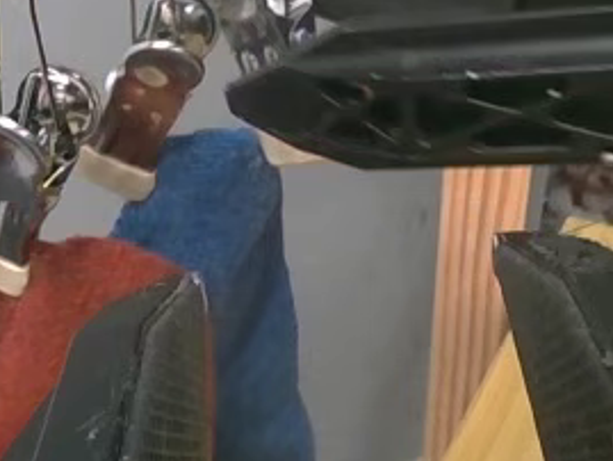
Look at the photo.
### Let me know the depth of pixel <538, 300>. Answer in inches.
3.6 inches

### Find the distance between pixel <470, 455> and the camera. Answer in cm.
35.3 centimetres

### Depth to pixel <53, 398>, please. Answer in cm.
7.8 centimetres

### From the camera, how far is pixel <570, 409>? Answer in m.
0.082 metres

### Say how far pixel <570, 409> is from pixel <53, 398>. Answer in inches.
1.8 inches

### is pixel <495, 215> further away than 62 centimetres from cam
no

